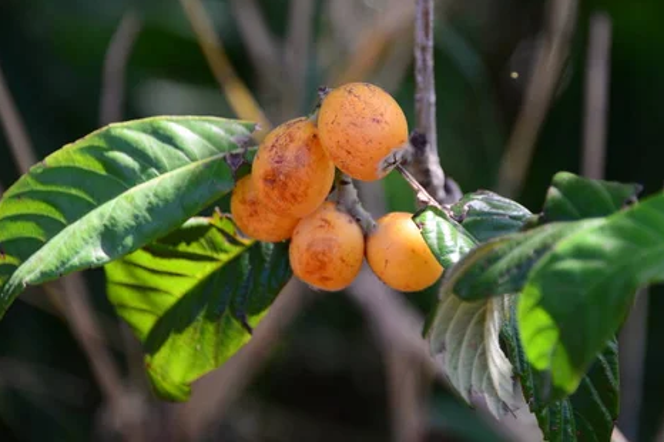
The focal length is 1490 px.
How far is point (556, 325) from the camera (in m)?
0.45
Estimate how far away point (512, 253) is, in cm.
47.5
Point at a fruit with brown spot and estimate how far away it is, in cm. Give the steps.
Position in the image: (292, 168)
Edge pixels: (291, 216), (295, 119)
Apparent size = √((295 − 291)² + (216 − 119)²) = 97 px
Actual size ≈ 3.5 cm
Depth = focal length × actual size ÷ apparent size = 1490 × 3.5 ÷ 97 = 53.8 cm
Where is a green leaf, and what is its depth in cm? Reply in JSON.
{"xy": [99, 206], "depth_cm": 54.9}
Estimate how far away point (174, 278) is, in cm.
62.3
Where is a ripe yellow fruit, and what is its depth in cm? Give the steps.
Position in the image: (361, 129)
Edge pixels: (349, 84), (375, 180)
Apparent size = √((375 − 349)² + (180 − 84)²) = 99 px
Actual size ≈ 3.5 cm
Depth = focal length × actual size ÷ apparent size = 1490 × 3.5 ÷ 99 = 52.7 cm
